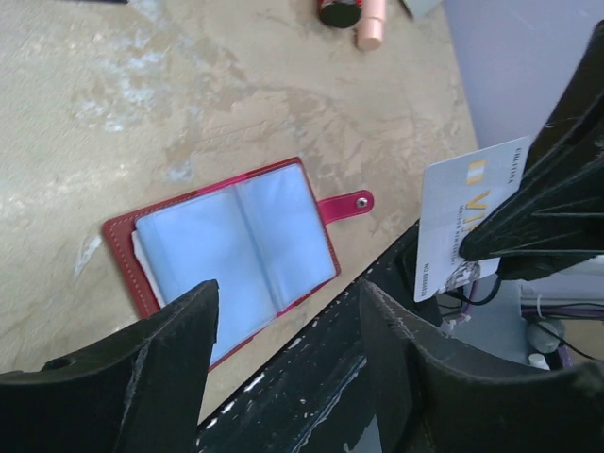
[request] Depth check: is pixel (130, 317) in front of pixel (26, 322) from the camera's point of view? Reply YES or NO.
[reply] NO.
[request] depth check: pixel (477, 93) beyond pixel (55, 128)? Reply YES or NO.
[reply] YES.
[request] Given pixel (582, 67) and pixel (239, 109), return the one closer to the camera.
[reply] Pixel (582, 67).
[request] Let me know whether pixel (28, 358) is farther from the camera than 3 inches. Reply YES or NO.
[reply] YES.
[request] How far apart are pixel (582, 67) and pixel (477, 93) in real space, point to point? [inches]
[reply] 19.7 inches.
